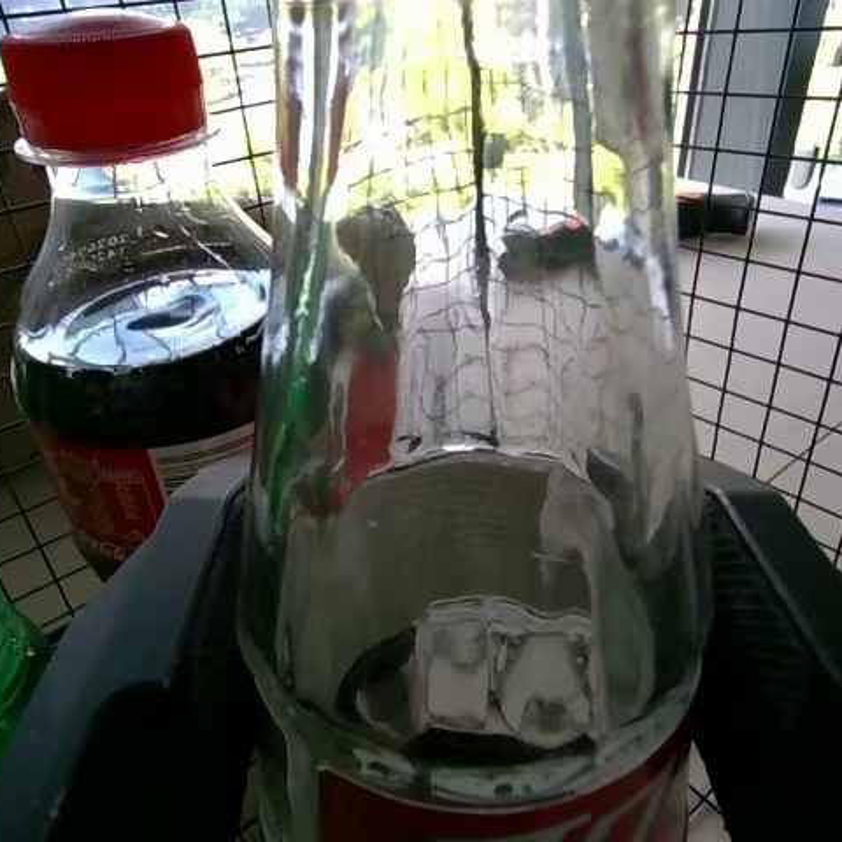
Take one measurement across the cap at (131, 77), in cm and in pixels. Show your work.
Real size ≈ 3.0 cm
Edge pixels: (11, 101), (199, 65)
Size in the image = √((199 - 11)² + (101 - 65)²) = 191 px
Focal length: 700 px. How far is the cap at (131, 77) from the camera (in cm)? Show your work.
Distance = focal length × real size / size in the image = 700 × 3.0 / 191 = 11.0 cm
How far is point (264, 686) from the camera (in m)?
0.07
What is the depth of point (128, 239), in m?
0.12
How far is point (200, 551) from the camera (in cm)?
6.9
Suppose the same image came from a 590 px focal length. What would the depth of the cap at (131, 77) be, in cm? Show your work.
Distance = focal length × real size / size in the image = 590 × 3.0 / 191 = 9.3 cm
